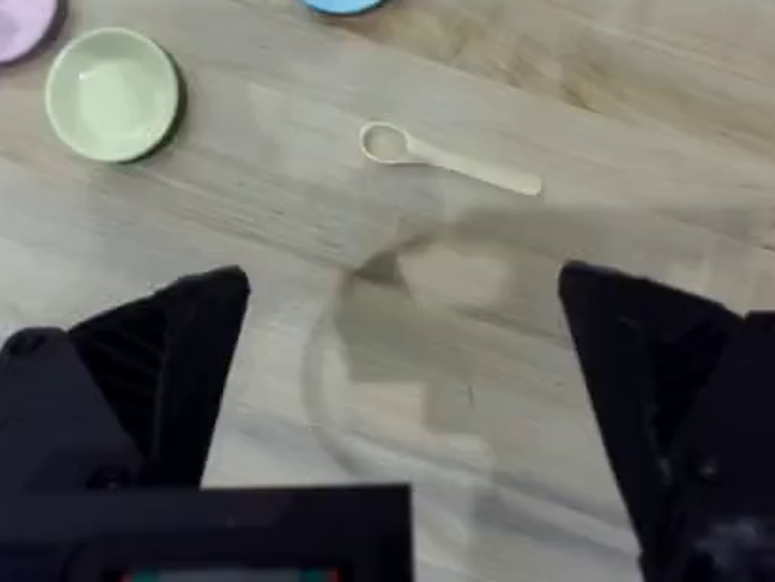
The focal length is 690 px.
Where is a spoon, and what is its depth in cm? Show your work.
Position in the image: (392, 146)
Opposite edges: (361, 135), (537, 194)
Size in the image = √((537 − 361)² + (194 − 135)²) = 186 px
True size ≈ 10.9 cm
Distance from the camera = focal length × true size ÷ size in the image = 690 × 10.9 ÷ 186 = 40.4 cm
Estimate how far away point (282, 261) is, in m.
0.413
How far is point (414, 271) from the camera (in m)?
0.410
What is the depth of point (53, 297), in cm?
41.9
